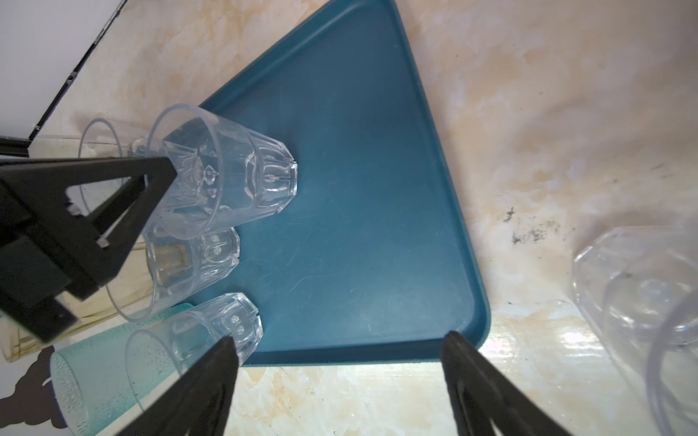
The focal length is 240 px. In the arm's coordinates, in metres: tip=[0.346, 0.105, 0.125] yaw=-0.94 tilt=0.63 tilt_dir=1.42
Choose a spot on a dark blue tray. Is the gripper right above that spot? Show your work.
Dark blue tray: pixel (357, 273)
Where the gripper would land: (406, 274)
Error right in the image: about -0.043 m
Error up in the image: about -0.005 m
Image right, in the arm's axes = (cos(yaw), sin(yaw)) = (cos(-0.94), sin(-0.94)) = (0.590, -0.808)
Image up, in the arm's axes = (-sin(yaw), cos(yaw)) = (0.808, 0.590)
Move = error right * image right + error up * image up = -0.043 * (0.590, -0.808) + (-0.005) * (0.808, 0.590) = (-0.029, 0.032) m
New position = tip + move = (0.346, 0.105) + (-0.029, 0.032) = (0.317, 0.137) m
Distance to move = sqrt((-0.029)^2 + 0.032^2) = 0.043 m
Lined up (within 0.02 m)? 0.043 >= 0.02, so no
